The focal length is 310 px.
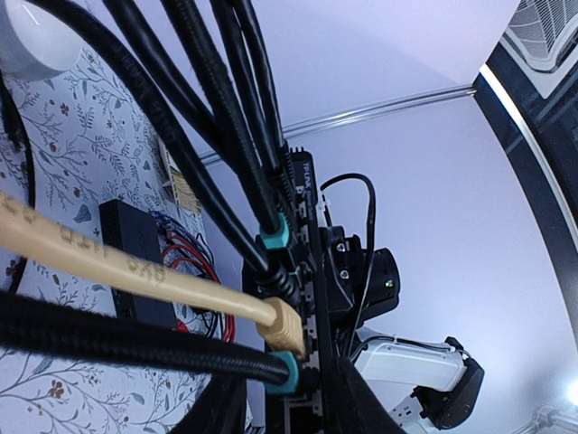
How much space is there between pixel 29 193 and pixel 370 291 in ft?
1.125

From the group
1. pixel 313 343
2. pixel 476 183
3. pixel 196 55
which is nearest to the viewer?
pixel 196 55

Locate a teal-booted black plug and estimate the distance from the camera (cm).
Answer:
(285, 372), 6.8 cm

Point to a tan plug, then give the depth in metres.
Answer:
[287,327], 0.082 metres

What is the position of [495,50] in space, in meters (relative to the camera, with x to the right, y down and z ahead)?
(1.622, -1.260, 1.777)

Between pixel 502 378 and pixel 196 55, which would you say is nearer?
pixel 196 55

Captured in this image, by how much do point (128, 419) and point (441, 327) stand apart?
71.2 cm

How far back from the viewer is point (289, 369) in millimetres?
71

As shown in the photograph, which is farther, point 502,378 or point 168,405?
point 502,378

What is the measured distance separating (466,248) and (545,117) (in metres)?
1.744

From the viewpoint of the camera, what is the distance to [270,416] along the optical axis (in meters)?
0.087

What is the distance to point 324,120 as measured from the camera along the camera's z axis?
868 mm

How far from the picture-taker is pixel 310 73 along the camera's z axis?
67.9cm

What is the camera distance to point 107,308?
27.5cm

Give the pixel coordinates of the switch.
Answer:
(303, 185)

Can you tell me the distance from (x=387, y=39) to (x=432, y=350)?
0.642 meters

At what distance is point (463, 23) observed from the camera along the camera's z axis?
0.575m

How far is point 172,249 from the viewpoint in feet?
1.652

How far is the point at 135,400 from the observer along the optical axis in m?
0.257

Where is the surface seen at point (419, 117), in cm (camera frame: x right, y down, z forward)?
(41.3, -29.4, 86.4)
